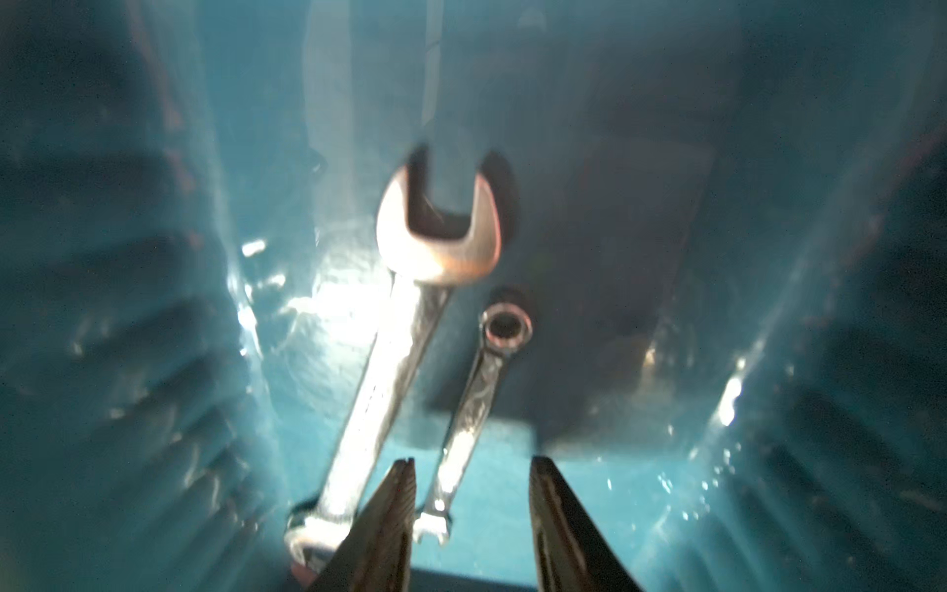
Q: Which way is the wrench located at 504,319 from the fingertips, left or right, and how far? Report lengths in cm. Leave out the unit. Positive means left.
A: -0.8
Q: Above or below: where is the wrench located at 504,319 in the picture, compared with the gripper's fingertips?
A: above
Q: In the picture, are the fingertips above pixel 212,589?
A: yes
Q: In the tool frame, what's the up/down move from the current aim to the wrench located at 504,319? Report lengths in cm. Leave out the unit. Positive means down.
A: -4.5
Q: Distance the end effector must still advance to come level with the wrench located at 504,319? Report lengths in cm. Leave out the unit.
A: 0.9
